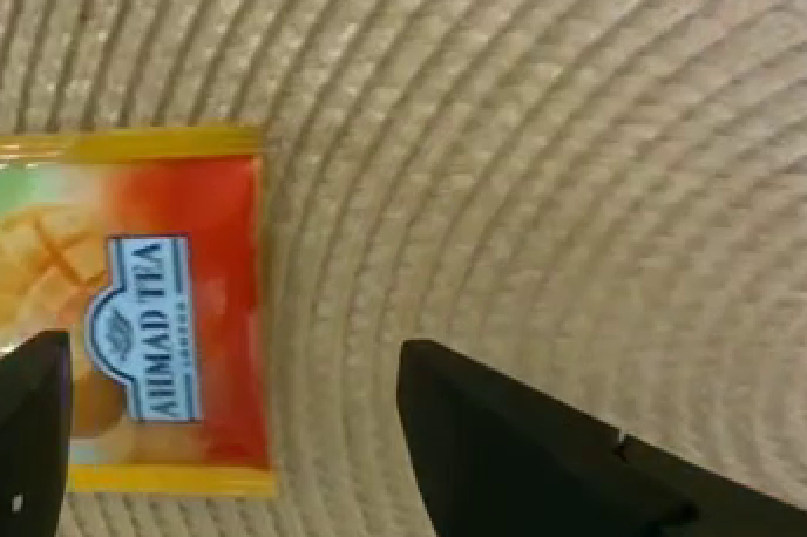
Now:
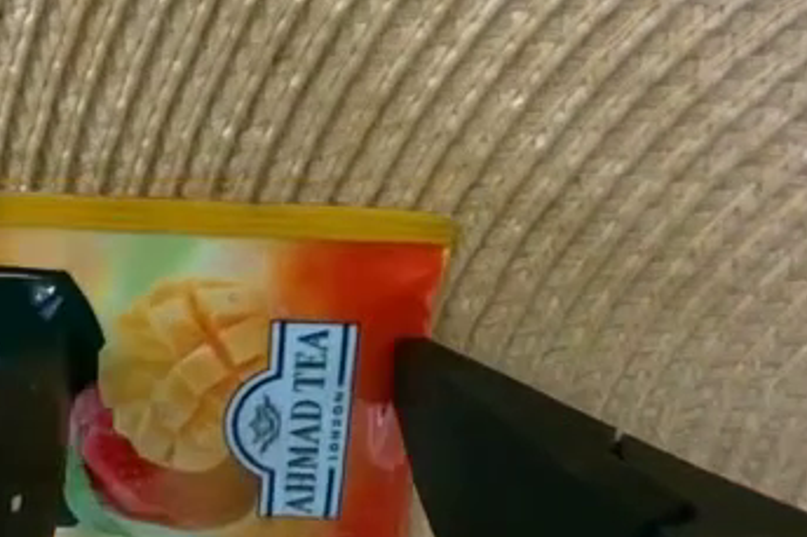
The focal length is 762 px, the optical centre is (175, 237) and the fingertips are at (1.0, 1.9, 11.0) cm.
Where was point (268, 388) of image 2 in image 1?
[115, 301]
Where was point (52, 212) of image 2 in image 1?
out of view
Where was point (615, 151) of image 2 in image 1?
[388, 79]
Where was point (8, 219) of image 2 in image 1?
out of view
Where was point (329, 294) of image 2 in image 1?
[154, 209]
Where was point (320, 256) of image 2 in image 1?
[141, 176]
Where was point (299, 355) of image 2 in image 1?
[137, 268]
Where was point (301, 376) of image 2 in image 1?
[143, 288]
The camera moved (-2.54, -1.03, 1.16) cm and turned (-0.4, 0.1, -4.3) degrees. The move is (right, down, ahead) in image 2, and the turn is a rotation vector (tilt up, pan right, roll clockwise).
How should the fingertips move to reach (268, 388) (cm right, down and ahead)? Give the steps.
Same point in image 1: (115, 301)
Lens distortion: small
Corrected for the turn = (115, 301) rotated by (0.4, -0.1, 4.3) degrees = (109, 291)
Shift in x = 109 - 268 = -159 px
Pixels from centre = 109 - 175 = -66 px
Depth = (focal length * move right - pixels from centre * move ahead) / shift = (762 * (-2.54) - (-66) * 1.16) / (-159) = (-1935.48 - (-76.56)) / (-159) = -1858.92 / (-159) = 11.7 cm
Right of the camera = (x - centre x) * depth / focal length = (268 - 175) * 11.7 / 762 = 1.4 cm
Down from the camera = (y - centre y) * depth / focal length = (388 - 237) * 11.7 / 762 = 2.3 cm
From the fingertips = (right, down, depth) - fingertips = (1.4, 2.3, 11.7) - (1.0, 1.9, 11.0) = (0.4, 0.4, 0.7) cm
If I closed now, would that point be between the fingertips? maybe
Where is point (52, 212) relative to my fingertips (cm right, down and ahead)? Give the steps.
Same point in image 1: out of view, so can't triangulate
Depth by eye ~ 11.1 cm
Right of the camera = (x - centre x) * depth / focal length = (52 - 175) * 11.1 / 762 = -1.8 cm
Down from the camera = (y - centre y) * depth / focal length = (212 - 237) * 11.1 / 762 = -0.4 cm
From the fingertips = (right, down, depth) - fingertips = (-1.8, -0.4, 11.1) - (1.0, 1.9, 11.0) = (-2.8, -2.3, 0.1) cm
If I closed now, would that point be between the fingertips? no
